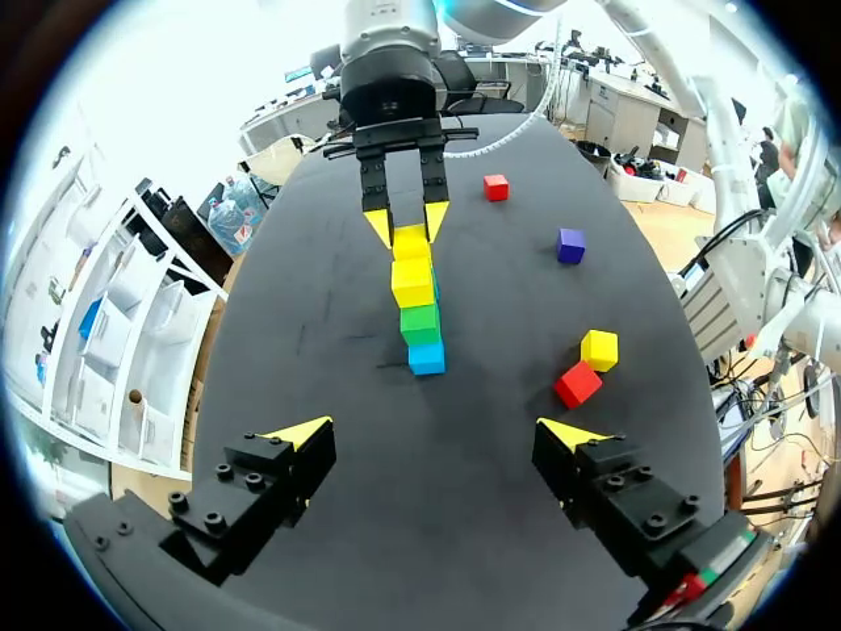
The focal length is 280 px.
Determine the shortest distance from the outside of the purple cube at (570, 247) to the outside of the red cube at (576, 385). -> 0.142 m
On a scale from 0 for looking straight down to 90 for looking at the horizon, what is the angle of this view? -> 33 deg
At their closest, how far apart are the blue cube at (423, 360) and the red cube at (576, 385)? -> 0.104 m
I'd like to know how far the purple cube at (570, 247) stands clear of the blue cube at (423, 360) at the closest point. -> 0.180 m
